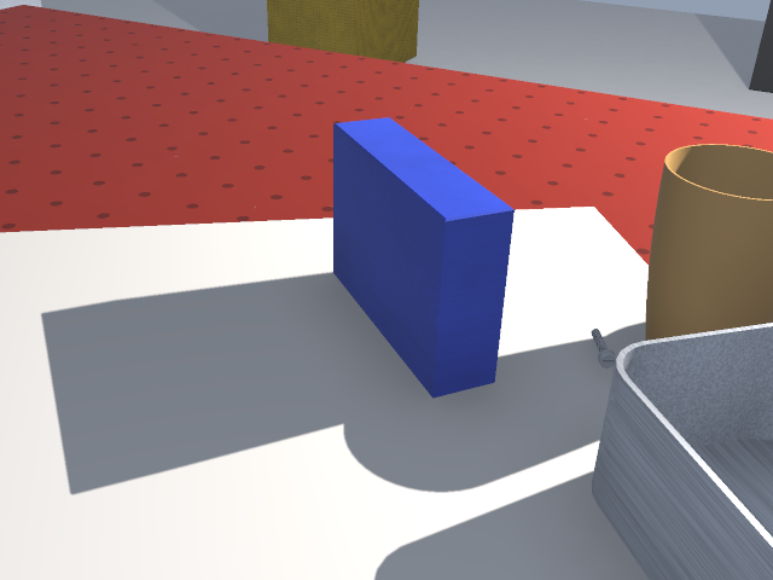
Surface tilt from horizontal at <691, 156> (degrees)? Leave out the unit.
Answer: 89
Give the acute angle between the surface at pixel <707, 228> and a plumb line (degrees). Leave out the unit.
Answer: 2
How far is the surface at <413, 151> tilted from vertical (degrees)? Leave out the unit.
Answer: 90
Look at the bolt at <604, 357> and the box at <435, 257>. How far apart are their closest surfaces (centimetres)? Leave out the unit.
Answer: 4.9
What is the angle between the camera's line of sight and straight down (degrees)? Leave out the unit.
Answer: 60
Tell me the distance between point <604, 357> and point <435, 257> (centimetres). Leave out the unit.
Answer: 9.9
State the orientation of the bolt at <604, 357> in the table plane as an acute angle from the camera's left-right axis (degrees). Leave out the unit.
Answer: 89
